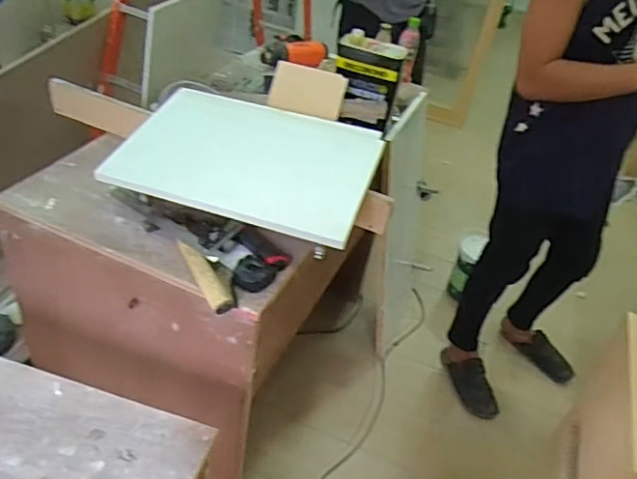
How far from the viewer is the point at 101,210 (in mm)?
1143

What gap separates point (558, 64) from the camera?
1.202 meters

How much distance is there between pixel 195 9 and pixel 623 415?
1454mm

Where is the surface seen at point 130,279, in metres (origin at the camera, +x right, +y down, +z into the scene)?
(-0.360, 0.077, 1.095)

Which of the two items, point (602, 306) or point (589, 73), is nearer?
point (589, 73)

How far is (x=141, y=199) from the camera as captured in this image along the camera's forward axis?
1.151m

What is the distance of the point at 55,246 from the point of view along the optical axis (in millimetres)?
1124

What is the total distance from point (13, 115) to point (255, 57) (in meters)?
0.792

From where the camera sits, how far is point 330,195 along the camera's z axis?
1.099m

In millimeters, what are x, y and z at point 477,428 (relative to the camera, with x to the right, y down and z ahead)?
(508, 603, 1826)

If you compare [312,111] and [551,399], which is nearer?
[312,111]

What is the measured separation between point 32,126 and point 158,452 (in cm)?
143.3

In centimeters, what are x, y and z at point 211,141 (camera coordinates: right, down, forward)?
(-22.4, -20.6, 120.2)

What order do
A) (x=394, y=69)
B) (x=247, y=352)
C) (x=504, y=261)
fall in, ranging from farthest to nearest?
(x=504, y=261) > (x=394, y=69) > (x=247, y=352)

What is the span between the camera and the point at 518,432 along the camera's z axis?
183.5 centimetres

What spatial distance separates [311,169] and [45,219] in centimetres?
53.4

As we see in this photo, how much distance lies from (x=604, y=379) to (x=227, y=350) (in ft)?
3.222

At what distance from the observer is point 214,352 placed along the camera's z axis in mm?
1108

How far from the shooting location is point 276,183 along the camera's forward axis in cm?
112.9

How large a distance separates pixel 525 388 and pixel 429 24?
4.663ft

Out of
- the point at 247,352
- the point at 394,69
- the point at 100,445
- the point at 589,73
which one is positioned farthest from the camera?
the point at 394,69

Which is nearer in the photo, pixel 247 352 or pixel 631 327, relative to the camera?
pixel 247 352

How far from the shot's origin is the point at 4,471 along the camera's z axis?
83.9 centimetres
